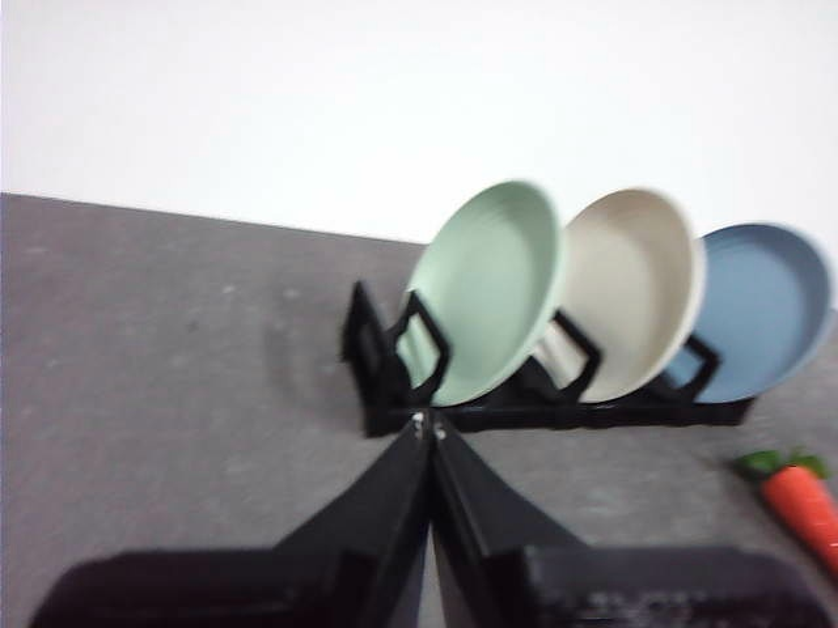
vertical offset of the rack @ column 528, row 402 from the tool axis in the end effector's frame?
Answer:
down: 19.1 cm
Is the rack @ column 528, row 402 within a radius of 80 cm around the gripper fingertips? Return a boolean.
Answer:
true
